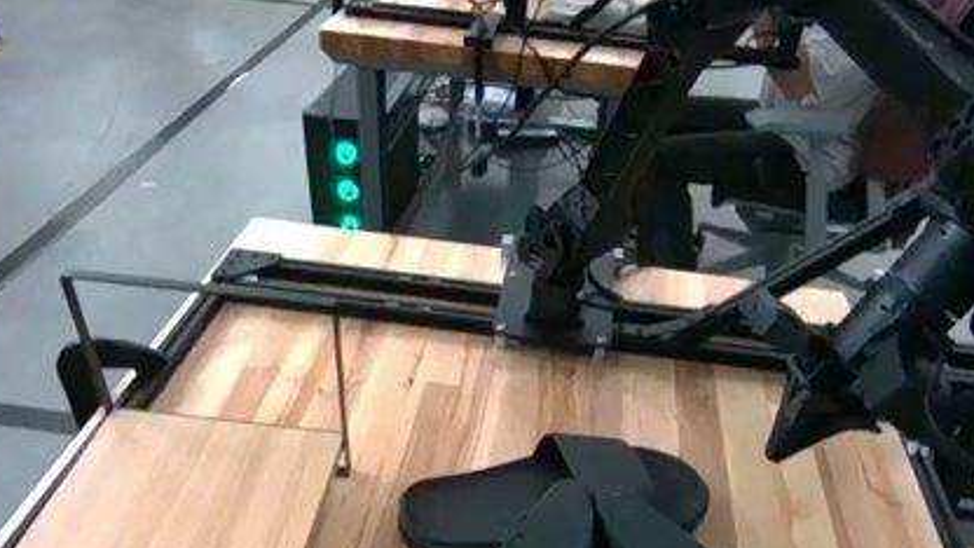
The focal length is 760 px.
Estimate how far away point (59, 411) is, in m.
1.91
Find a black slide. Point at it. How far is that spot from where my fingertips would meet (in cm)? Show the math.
Where the fingertips would meet: at (602, 521), depth ~ 11.0 cm
Black slide: at (462, 509), depth ~ 61.8 cm
Forward = object depth - fingertip depth = 61.8 - 11.0 = 50.8 cm
Right of the fingertips ~ -6.7 cm
Down from the fingertips ~ 7.9 cm
Distance = sqrt(forward**2 + right**2 + down**2) = sqrt(50.8**2 + (-6.7)**2 + 7.9**2) = 51.8 cm
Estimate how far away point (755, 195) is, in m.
2.14
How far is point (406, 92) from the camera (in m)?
2.23
